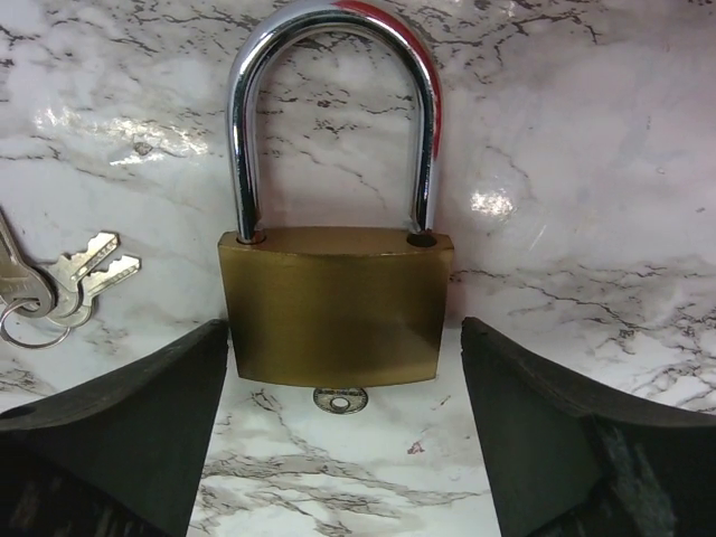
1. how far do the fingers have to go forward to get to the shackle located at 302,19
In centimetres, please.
2.5 cm.
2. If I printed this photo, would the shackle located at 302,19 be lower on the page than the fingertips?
No.
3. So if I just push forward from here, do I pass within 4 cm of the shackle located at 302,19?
No.
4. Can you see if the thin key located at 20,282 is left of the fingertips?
Yes.
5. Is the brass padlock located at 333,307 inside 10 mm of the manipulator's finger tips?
No.
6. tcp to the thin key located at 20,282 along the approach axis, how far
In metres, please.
0.006 m.
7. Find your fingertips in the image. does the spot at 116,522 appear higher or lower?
Lower.
